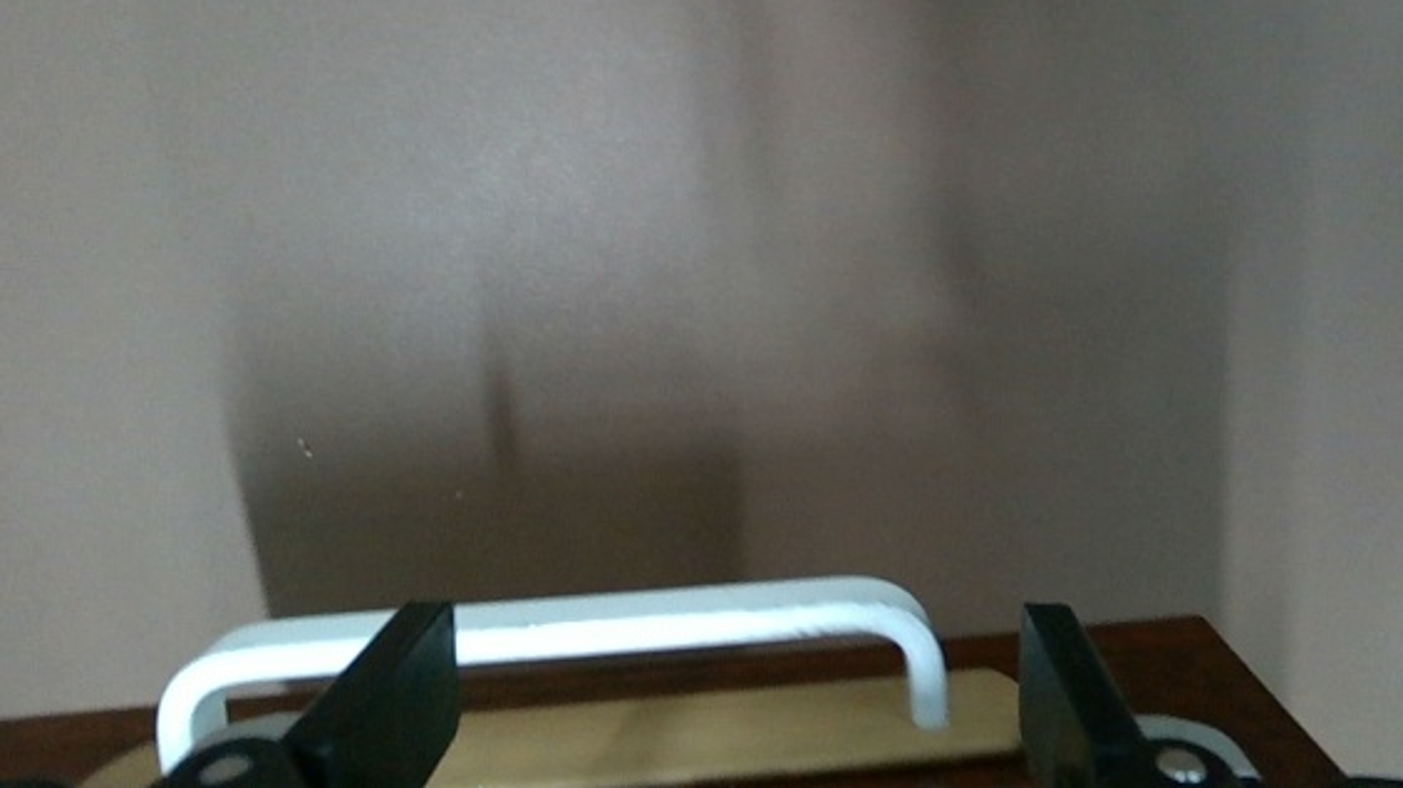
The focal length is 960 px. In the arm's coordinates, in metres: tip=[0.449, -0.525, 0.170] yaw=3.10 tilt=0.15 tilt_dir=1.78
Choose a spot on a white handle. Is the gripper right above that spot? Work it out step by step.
White handle: pixel (811, 608)
Going straight down, the gripper lands at: (751, 324)
Offset right in the image: about 0.014 m
Offset up in the image: about -0.023 m
Image right, in the arm's axes = (cos(yaw), sin(yaw)) = (cos(3.10), sin(3.10)) = (-0.999, 0.042)
Image up, in the arm's axes = (-sin(yaw), cos(yaw)) = (-0.042, -0.999)
Move = offset right * image right + offset up * image up = 0.014 * (-0.999, 0.042) + (-0.023) * (-0.042, -0.999) = (-0.013, 0.024) m
Target = tip + move = (0.449, -0.525) + (-0.013, 0.024) = (0.436, -0.501) m
Length of the move = sqrt((-0.013)^2 + 0.024^2) = 0.027 m
Lined up (within 0.02 m)? 0.027 >= 0.02, so no
